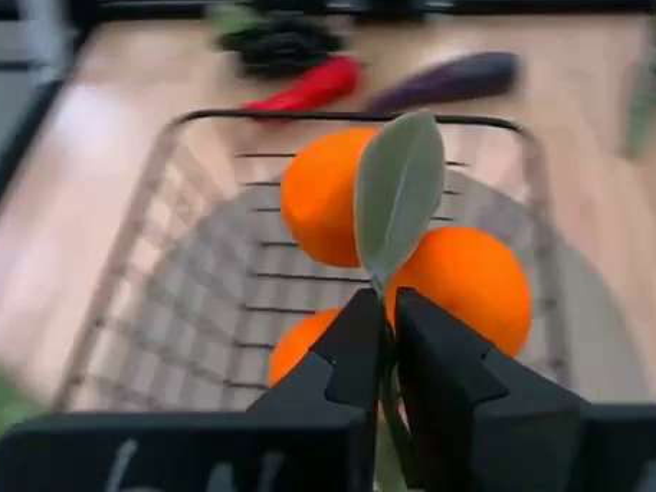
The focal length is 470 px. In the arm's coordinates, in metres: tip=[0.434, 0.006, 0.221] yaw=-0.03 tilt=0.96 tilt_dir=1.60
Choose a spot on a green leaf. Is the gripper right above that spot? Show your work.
Green leaf: at (399, 187)
Where the gripper would land: (397, 460)
Offset right in the image ≈ 0.001 m
Offset up in the image ≈ 0.021 m
Image right, in the arm's axes = (cos(yaw), sin(yaw)) = (cos(-0.03), sin(-0.03)) = (1.000, -0.030)
Image up, in the arm's axes = (-sin(yaw), cos(yaw)) = (0.030, 1.000)
Move = offset right × image right + offset up × image up = 0.001 × (1.000, -0.030) + 0.021 × (0.030, 1.000) = (0.002, 0.021) m
New position = tip + move = (0.434, 0.006) + (0.002, 0.021) = (0.436, 0.027) m
Length of the move = √(0.002² + 0.021²) = 0.021 m
Lined up (within 0.02 m)? 0.021 ≥ 0.02, so no
